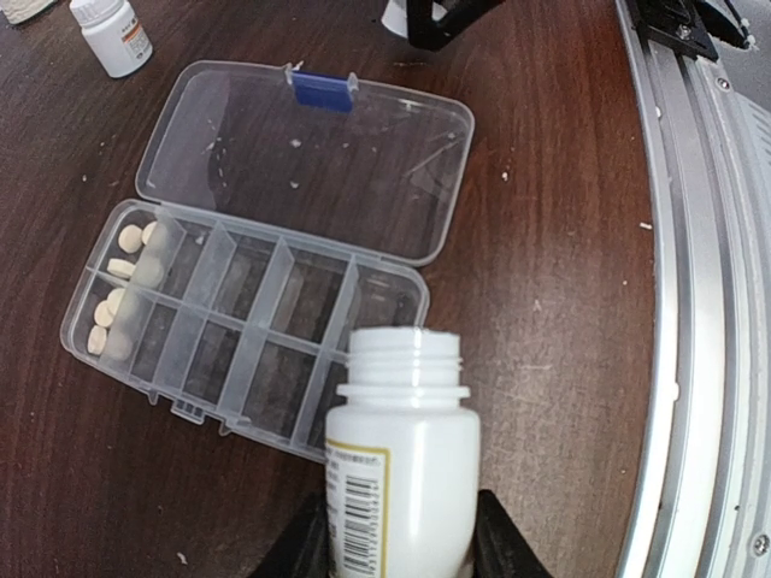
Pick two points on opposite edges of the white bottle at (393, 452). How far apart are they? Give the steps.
Real span ≈ 3.1 cm
Edges: (325, 452), (480, 452)
Span in the image = 480 − 325 = 155 px
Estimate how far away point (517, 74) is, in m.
0.181
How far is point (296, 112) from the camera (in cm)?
16.9
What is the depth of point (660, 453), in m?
0.125
